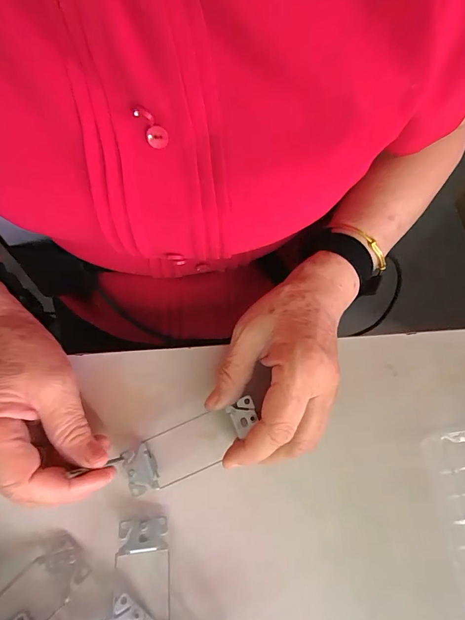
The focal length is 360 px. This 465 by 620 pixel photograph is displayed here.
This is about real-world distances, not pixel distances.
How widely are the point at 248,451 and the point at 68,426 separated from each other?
11.9 cm

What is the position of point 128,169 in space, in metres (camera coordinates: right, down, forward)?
(-0.061, -0.083, 0.213)

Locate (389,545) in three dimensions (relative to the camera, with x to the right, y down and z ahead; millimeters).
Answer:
(108, 161, 248)

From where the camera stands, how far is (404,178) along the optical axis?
1.024ft

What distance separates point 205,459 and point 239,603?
0.308 ft

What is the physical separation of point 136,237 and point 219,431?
15.9 centimetres

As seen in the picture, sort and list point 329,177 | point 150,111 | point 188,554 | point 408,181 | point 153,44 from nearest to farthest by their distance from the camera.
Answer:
point 153,44, point 150,111, point 329,177, point 188,554, point 408,181

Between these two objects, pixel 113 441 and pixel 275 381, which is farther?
pixel 113 441

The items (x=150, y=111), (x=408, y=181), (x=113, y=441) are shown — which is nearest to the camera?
(x=150, y=111)

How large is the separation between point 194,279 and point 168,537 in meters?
0.21

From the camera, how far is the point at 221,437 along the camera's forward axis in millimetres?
283

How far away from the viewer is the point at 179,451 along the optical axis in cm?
27.8

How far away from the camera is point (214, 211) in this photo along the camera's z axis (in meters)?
0.23

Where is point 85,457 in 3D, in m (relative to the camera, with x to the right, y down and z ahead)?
(-0.095, 0.095, 0.234)

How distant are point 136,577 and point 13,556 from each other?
8.6 centimetres

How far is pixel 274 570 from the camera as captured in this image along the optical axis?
25.3 cm

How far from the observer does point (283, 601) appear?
0.25 metres

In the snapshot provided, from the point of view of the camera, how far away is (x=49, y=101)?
188 mm

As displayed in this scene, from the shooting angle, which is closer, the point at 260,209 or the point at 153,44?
the point at 153,44

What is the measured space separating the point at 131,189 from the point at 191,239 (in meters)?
0.05

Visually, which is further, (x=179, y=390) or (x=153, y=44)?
(x=179, y=390)

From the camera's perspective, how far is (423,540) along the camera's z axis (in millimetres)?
241

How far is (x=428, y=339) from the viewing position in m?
0.32
